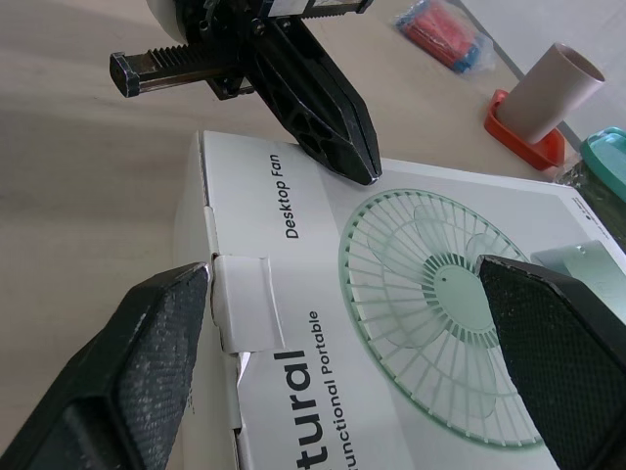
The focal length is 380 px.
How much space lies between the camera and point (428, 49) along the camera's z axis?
45.7 cm

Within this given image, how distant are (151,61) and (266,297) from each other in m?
0.111

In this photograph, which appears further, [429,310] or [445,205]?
[445,205]

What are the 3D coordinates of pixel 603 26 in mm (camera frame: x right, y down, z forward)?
(412, -301, 550)

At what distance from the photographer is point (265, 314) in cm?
11.2

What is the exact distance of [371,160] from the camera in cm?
16.5

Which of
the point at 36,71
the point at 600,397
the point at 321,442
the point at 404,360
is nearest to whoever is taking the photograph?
the point at 600,397

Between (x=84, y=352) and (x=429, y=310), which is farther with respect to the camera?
(x=429, y=310)

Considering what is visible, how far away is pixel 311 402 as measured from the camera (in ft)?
0.340

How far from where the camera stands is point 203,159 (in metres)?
0.138

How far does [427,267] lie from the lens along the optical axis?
149 millimetres

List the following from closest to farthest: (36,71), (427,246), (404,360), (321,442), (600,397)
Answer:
(600,397)
(321,442)
(404,360)
(427,246)
(36,71)

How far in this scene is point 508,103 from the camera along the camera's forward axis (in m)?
0.431

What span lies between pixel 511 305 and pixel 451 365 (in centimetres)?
5.1

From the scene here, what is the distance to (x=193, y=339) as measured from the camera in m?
0.092

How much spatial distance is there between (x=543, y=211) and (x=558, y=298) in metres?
0.144

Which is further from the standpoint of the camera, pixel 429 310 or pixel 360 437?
pixel 429 310

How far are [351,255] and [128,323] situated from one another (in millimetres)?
86

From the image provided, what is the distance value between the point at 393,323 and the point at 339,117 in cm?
8.4

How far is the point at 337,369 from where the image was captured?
0.369 feet

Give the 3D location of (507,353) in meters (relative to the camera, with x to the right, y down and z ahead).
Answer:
(0.045, 0.027, 0.090)

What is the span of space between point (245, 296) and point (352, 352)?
0.120 ft

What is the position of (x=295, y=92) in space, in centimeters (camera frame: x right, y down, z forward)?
(-0.8, -6.0, 15.9)
